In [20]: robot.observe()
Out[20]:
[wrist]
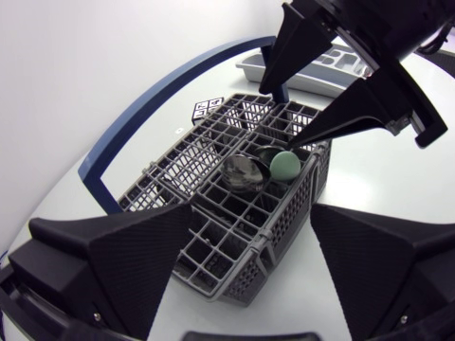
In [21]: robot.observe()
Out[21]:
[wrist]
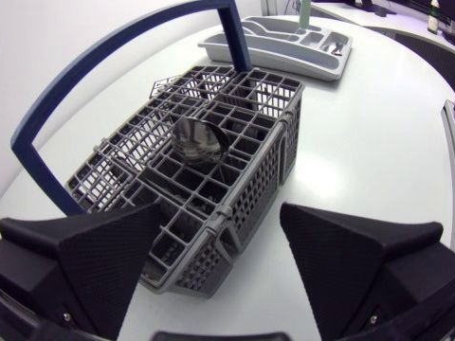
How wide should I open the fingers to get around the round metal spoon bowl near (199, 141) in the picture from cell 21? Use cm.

3.7 cm

